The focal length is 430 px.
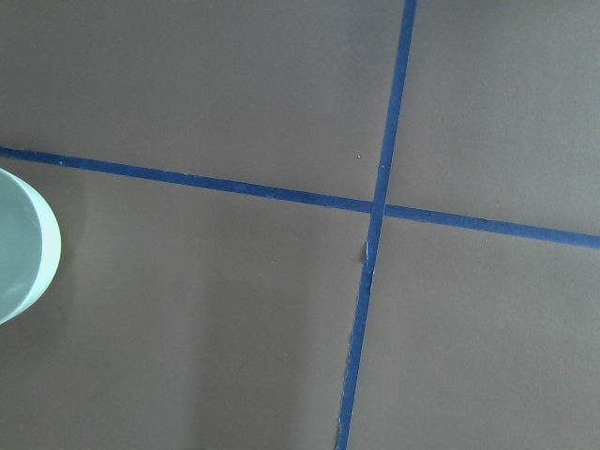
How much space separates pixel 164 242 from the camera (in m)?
0.38

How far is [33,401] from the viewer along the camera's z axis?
0.39 m

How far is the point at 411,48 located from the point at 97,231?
1.051 ft

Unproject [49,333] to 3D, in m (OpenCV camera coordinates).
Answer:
(-0.228, 0.099, 0.391)

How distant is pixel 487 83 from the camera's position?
1.197 ft

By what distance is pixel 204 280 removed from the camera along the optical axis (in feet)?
1.25

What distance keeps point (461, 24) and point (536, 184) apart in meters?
0.15

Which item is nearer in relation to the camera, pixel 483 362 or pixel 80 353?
pixel 483 362

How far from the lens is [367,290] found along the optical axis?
0.37 metres

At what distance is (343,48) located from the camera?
0.38 m

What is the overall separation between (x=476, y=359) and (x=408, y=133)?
19.6 cm

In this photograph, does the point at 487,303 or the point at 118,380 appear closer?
the point at 487,303

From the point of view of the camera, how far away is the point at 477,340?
1.173 feet

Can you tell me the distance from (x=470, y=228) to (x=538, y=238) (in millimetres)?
55

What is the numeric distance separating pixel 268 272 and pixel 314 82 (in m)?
0.17

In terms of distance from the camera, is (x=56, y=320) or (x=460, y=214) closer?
(x=460, y=214)

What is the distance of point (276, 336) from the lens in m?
0.37

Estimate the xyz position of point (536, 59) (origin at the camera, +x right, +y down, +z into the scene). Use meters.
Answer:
(0.197, -0.137, 0.362)

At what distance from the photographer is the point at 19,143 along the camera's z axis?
15.82 inches

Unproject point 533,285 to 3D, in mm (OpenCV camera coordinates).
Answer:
(191, 51, 355)

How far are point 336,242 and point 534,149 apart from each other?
18.2 cm
